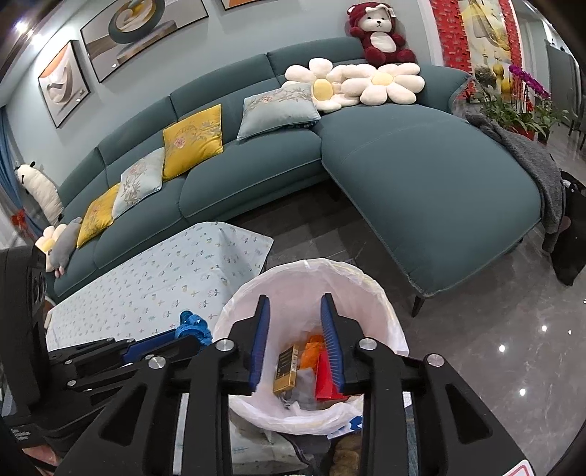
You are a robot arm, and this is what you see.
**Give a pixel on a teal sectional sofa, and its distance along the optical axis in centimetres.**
x=421, y=176, 50.3 cm

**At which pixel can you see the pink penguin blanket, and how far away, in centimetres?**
pink penguin blanket not found

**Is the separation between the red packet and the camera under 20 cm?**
no

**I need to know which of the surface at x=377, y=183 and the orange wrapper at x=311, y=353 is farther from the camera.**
the surface at x=377, y=183

